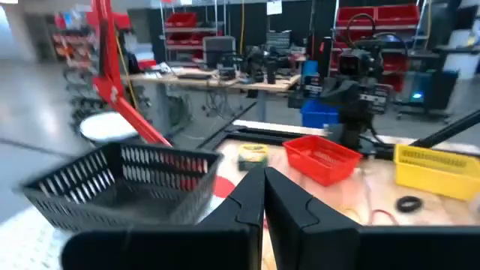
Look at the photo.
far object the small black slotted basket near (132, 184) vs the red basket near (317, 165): The red basket.
